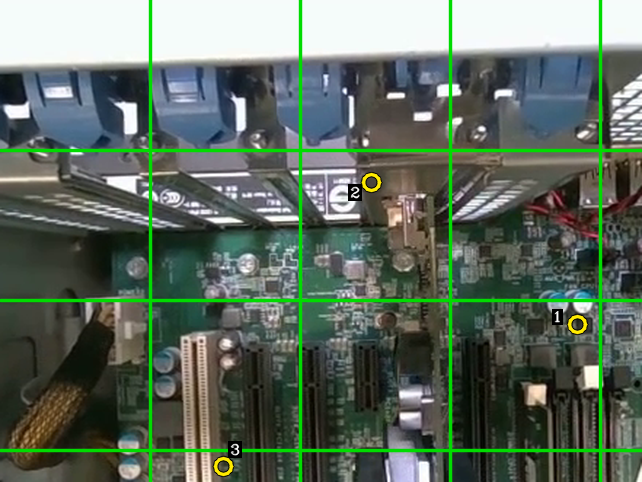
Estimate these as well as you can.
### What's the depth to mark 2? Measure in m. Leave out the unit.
0.129

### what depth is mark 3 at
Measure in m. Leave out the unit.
0.213

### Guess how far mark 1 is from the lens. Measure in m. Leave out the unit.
0.207

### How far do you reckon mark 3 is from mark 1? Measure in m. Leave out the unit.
0.144

